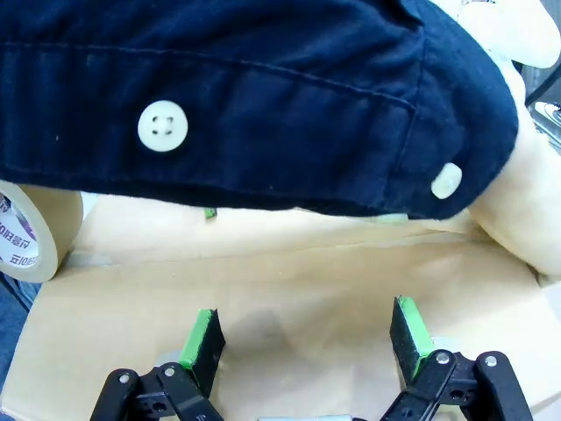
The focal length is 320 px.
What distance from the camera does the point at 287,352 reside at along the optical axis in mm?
248

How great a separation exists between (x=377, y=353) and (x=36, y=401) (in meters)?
0.335

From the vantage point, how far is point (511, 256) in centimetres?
28.3

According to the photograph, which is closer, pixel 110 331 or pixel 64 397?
pixel 64 397

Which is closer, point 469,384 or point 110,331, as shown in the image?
point 469,384

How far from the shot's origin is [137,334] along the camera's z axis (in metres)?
0.275

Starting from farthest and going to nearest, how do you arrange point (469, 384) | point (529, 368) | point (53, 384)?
1. point (53, 384)
2. point (529, 368)
3. point (469, 384)

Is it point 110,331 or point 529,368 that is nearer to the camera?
point 529,368

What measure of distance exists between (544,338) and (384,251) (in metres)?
0.194

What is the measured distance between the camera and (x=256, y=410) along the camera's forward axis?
210mm

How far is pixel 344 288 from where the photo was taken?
11.44 inches

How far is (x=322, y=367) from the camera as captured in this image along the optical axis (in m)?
0.232

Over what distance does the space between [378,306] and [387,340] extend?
0.036m

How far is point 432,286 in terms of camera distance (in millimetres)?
276

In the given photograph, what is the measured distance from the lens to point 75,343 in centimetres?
26.8

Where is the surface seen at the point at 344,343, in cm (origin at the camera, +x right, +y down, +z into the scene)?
(5.3, 10.6, 24.6)

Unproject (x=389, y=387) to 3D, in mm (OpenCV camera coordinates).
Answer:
(83, 131, 209)

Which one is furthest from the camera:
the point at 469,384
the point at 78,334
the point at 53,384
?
the point at 78,334

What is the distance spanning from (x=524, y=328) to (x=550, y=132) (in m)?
0.794

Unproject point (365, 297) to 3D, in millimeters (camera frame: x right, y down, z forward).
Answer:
(77, 76, 280)

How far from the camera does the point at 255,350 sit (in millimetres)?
252

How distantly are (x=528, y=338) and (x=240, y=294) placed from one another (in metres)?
0.280

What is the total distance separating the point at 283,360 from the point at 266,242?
0.144m
